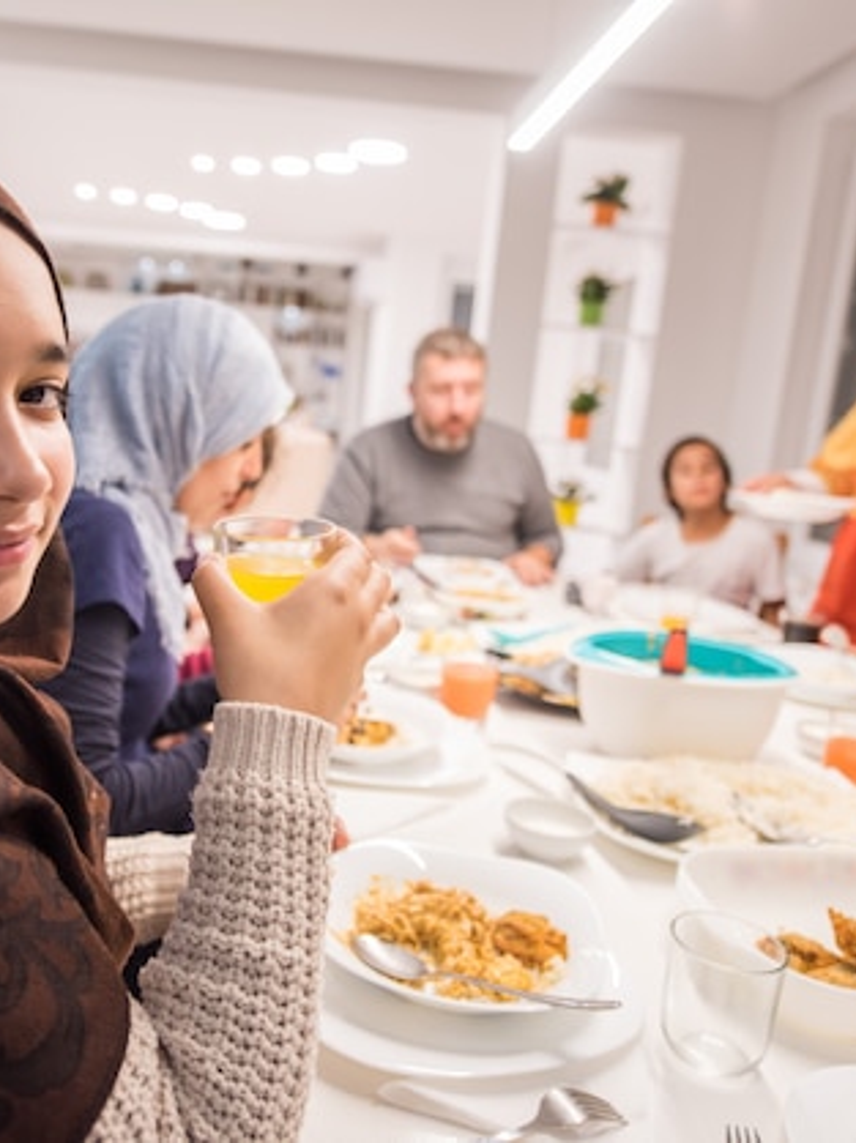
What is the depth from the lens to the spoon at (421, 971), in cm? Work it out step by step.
Edge pixels: (350, 942), (610, 1010)
Physical size across the line of sight ≈ 25.0 cm
Size in the image = sqrt((610 - 350)^2 + (1010 - 942)^2) = 269 px
Focal length ≈ 960 px
Depth = focal length * physical size / size in the image = 960 * 25.0 / 269 = 89.2 cm
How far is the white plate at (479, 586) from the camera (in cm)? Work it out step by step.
Edge pixels: (422, 582), (530, 591)
Physical size across the line of sight ≈ 32.5 cm
Size in the image = sqrt((530 - 422)^2 + (591 - 582)^2) = 108 px
Depth = focal length * physical size / size in the image = 960 * 32.5 / 108 = 288.9 cm
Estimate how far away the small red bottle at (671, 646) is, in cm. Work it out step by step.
Edge pixels: (675, 615), (673, 675)
Physical size across the line of sight ≈ 9.5 cm
Size in the image = sqrt((675 - 673)^2 + (675 - 615)^2) = 60 px
Depth = focal length * physical size / size in the image = 960 * 9.5 / 60 = 152.0 cm
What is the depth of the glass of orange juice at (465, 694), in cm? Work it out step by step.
Edge pixels: (469, 658), (469, 721)
Physical size across the line of sight ≈ 11.2 cm
Size in the image = 721 - 658 = 63 px
Depth = focal length * physical size / size in the image = 960 * 11.2 / 63 = 170.7 cm
